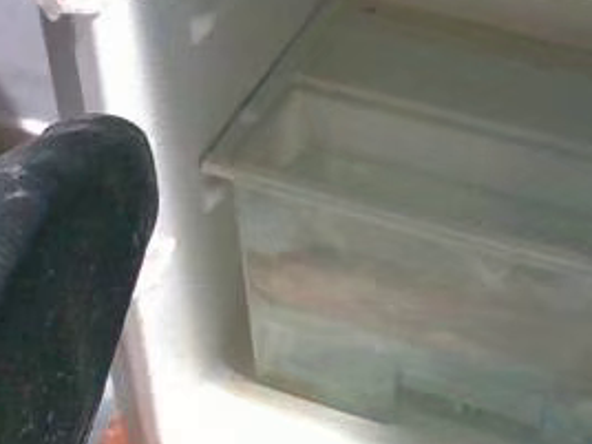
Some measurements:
Give the depth of point x=131, y=144 relative to the camera. Give it in cm. Return JSON.
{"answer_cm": 9.8}
Which lies at the greater depth: point x=378, y=277 or point x=62, y=193? Return JSON.
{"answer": "point x=378, y=277"}
Quick check: how far is point x=197, y=109 from point x=62, y=193 in cm? Return JSON.
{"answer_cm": 47.8}
What depth would a depth sensor at the camera report for point x=157, y=328 in cm? Return JSON.
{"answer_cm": 60.0}
Estimate the distance from the camera to point x=458, y=140. Give it in cm. Return JSON.
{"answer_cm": 63.2}
Compare the depth of point x=237, y=321 and point x=197, y=109; which is closer to the camera? Return JSON.
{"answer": "point x=197, y=109"}
